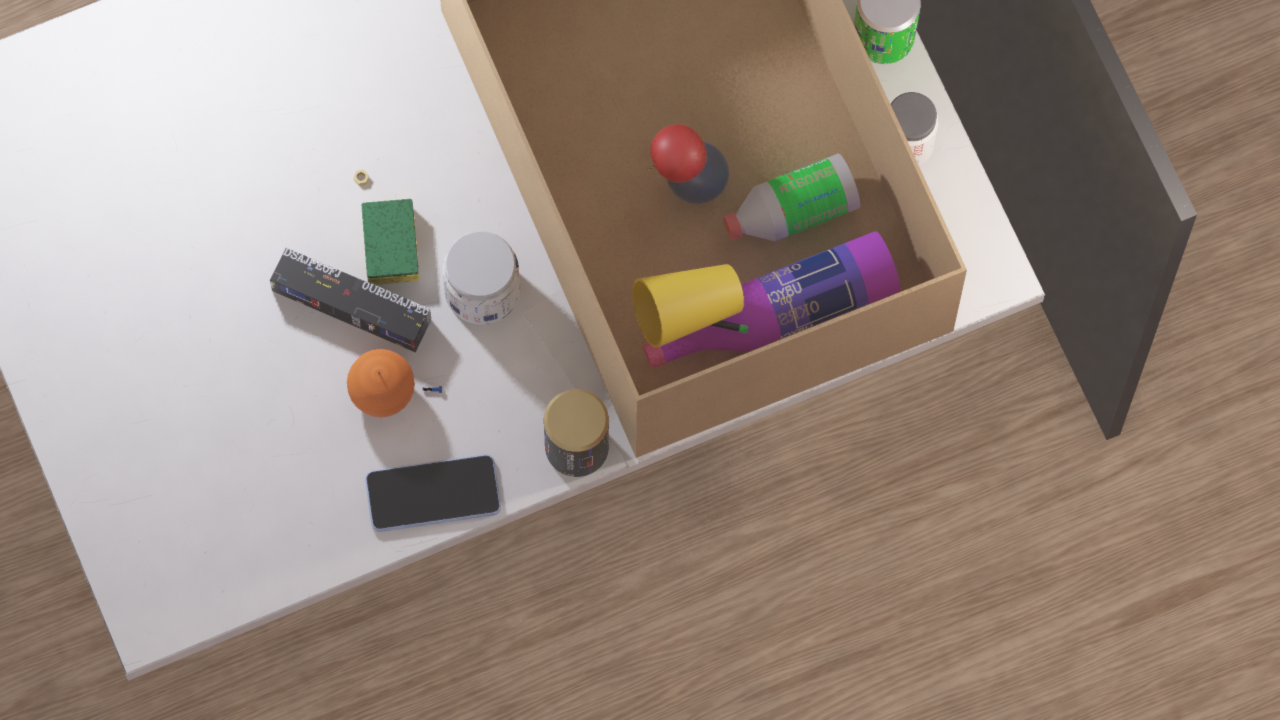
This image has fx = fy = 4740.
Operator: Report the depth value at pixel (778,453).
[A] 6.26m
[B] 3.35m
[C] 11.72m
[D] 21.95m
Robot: A
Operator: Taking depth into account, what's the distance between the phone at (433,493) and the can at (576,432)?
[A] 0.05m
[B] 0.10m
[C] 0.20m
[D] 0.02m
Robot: C
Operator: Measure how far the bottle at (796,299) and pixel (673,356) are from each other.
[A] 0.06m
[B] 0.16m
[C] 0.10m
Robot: B
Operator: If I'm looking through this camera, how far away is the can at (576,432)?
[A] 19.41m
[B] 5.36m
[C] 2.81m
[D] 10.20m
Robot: B
